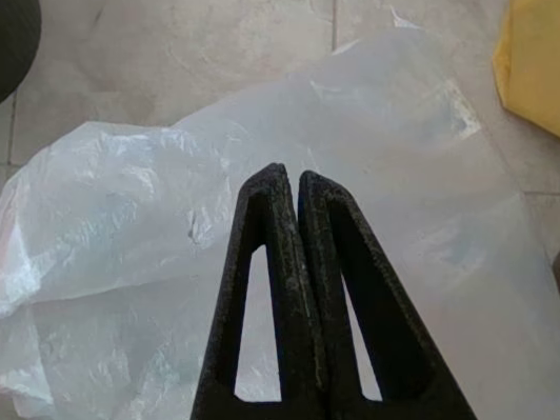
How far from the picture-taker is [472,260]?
1.972 ft

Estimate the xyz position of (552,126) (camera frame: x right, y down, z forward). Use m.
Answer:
(0.249, -0.077, 0.636)

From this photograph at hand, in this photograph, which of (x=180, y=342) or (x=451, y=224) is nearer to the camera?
(x=180, y=342)

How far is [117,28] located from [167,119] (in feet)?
0.34

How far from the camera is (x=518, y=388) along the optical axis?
0.61 meters

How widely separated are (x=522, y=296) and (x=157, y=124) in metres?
0.37

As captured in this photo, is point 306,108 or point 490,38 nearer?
point 306,108

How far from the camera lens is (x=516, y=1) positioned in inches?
25.17

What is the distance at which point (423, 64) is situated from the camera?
0.61m

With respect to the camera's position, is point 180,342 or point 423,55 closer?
point 180,342

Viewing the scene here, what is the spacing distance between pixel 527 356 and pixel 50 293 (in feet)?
1.44

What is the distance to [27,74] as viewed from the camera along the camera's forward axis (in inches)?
25.09

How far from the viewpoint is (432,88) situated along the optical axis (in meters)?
0.61

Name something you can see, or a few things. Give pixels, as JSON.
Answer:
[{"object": "full trash bag", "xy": [214, 255]}]

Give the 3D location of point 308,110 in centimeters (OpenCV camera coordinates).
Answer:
(2.0, -7.6, 51.6)

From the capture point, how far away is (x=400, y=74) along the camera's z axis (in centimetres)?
60.9

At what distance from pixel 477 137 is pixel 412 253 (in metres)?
0.12

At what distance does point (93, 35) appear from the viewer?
25.43 inches
